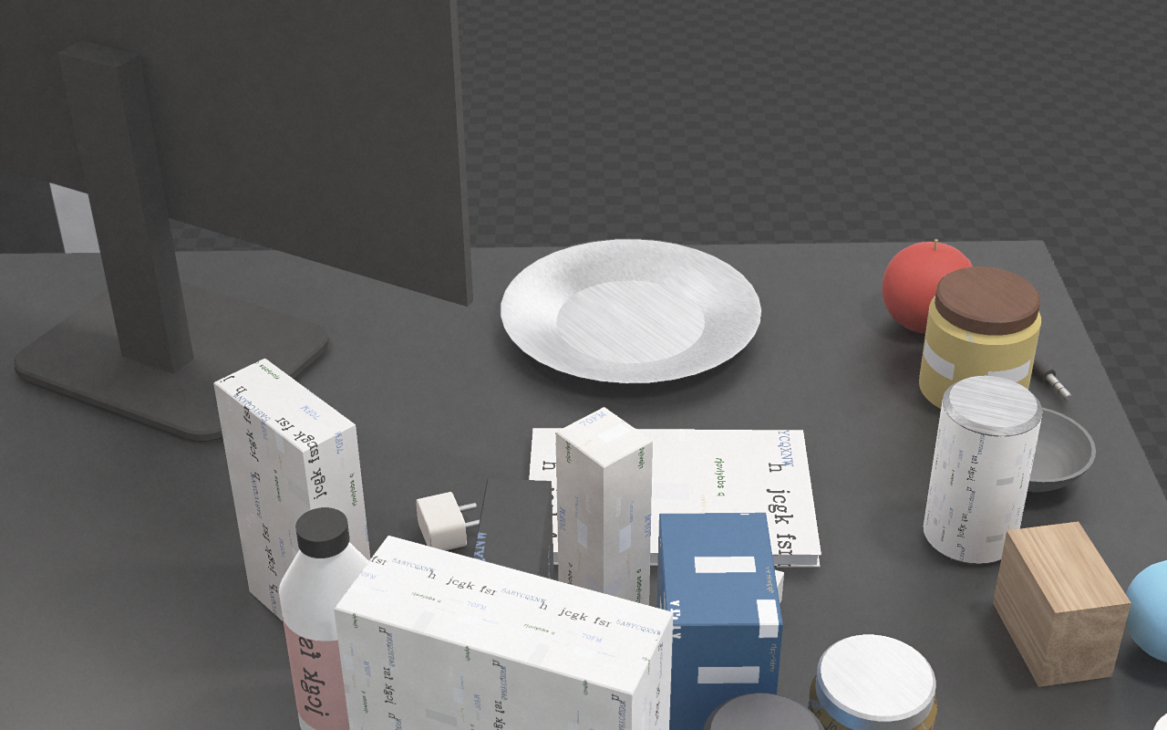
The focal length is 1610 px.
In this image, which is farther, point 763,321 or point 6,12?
point 763,321

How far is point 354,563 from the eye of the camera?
3.092ft

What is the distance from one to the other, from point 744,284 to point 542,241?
188.6cm

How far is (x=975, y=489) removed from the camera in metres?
1.09

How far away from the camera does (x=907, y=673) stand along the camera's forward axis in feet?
2.96

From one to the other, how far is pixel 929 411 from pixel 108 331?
68.4 cm

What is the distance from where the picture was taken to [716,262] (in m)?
1.43

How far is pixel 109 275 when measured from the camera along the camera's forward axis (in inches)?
50.47

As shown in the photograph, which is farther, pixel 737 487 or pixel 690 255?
pixel 690 255

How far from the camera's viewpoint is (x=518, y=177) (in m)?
3.48

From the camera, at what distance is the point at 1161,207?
3.36m

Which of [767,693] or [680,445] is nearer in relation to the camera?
[767,693]

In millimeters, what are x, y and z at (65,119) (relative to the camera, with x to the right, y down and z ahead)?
(-402, -191, 1250)

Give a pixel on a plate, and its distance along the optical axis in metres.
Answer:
(631, 311), 1.391 metres

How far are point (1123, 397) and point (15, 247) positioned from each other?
6.186ft

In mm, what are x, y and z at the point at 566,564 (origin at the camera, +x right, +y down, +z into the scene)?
(-11, 126, 1018)

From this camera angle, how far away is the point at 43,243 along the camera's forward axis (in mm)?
2572

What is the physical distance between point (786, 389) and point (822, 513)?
0.15 m

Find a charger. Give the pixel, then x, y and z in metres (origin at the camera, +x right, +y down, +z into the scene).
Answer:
(443,521), at (-0.099, 0.110, 1.137)
